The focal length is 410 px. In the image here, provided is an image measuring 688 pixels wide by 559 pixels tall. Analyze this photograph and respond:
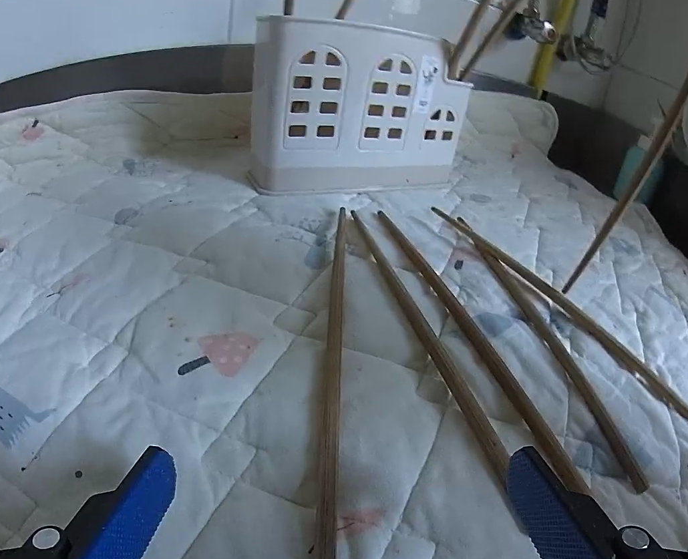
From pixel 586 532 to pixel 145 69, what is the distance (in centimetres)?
47.6

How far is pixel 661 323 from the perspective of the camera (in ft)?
0.820

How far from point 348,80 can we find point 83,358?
257 mm

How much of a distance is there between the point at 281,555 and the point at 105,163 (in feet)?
1.295

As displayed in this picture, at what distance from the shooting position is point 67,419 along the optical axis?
0.431ft

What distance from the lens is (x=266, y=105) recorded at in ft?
0.941

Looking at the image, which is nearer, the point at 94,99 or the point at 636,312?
the point at 636,312

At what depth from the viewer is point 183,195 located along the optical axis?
0.306 m

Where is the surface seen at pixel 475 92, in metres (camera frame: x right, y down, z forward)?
(0.175, -0.257, 0.497)

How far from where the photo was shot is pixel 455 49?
0.297m

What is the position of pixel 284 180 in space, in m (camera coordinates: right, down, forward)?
(-0.047, -0.080, 0.320)

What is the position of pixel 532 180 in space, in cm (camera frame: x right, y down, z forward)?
(23.7, -13.2, 47.6)

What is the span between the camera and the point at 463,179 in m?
0.423

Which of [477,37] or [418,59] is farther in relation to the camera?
[477,37]

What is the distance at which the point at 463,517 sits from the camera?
4.85 inches

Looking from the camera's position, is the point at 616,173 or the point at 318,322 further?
the point at 616,173

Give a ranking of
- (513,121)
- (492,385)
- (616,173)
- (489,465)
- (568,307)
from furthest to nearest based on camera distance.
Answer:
(616,173), (513,121), (568,307), (492,385), (489,465)

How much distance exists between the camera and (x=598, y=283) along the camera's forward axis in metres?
0.281

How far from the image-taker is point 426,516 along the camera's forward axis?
0.404ft

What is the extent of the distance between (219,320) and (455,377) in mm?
114

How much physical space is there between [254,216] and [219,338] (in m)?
0.127

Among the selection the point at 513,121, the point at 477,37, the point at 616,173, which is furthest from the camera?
the point at 616,173

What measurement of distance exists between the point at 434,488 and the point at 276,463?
0.059 m
